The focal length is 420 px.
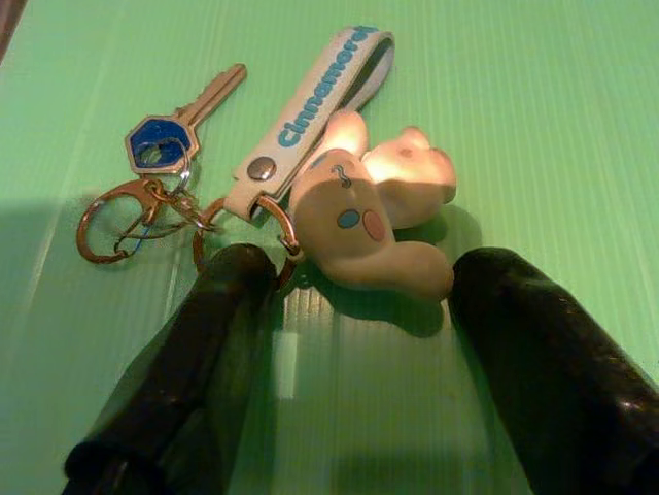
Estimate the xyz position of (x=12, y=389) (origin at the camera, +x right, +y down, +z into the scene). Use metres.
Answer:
(-0.079, 0.036, 0.103)

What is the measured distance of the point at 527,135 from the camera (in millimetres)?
120

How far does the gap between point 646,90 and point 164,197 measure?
0.14 metres

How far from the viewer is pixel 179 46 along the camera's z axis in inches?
5.66

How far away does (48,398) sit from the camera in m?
0.10

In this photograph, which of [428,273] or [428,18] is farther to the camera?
[428,18]

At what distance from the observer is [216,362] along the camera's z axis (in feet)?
0.20

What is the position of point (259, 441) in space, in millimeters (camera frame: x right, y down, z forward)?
(-16, 45, 93)

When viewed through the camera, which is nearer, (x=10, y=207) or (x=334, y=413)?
(x=334, y=413)

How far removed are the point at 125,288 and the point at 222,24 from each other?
0.10m

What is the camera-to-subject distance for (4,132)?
133 millimetres

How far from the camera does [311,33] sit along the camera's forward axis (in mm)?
140

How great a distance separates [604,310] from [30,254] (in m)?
0.15

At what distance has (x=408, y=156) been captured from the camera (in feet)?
0.35

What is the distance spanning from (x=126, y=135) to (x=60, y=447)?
8.9 cm

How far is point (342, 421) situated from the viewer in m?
0.09

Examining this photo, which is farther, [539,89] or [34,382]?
[539,89]
